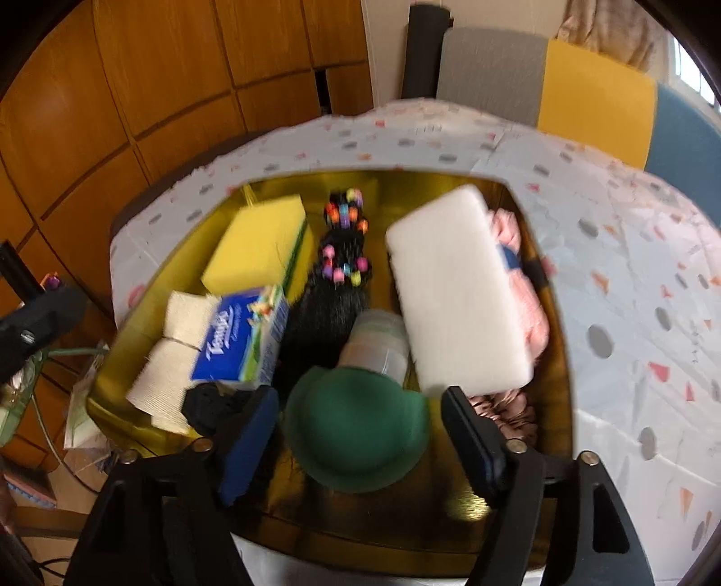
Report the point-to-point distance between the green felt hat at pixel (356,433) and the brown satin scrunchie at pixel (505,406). 82 millimetres
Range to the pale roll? 141 millimetres
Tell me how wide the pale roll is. 33 millimetres
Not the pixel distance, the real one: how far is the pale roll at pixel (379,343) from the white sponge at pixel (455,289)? 47 millimetres
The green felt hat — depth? 118 millimetres
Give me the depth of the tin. 97 millimetres
